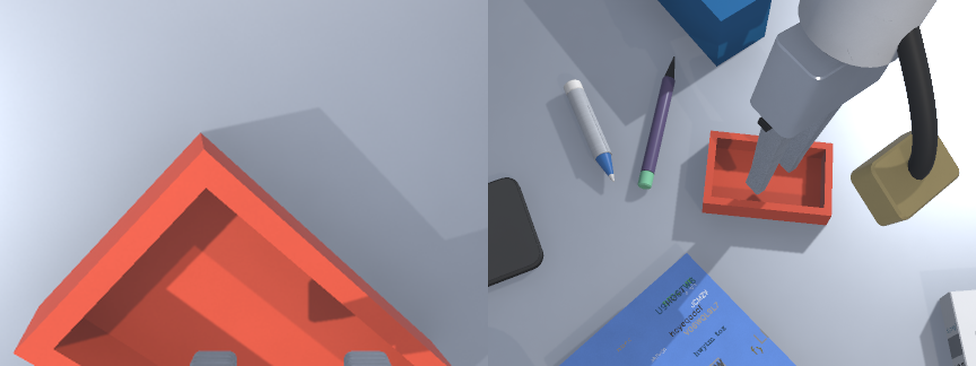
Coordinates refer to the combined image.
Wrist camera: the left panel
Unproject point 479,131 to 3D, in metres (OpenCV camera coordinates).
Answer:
(0.064, -0.014, 0.126)

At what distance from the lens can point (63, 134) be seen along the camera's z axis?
0.115 m

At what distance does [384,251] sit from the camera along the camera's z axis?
0.436 feet

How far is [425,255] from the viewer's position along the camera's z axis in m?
0.135

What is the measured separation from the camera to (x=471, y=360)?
0.485ft

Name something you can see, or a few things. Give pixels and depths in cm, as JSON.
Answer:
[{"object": "tray", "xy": [235, 310], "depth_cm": 12.9}]

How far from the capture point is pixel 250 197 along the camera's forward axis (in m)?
0.102

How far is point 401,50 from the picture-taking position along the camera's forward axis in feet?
0.388

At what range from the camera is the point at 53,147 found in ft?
0.378

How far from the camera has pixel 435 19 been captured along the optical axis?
117 millimetres

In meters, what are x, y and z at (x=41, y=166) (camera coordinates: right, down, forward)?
(-0.047, -0.004, 0.116)
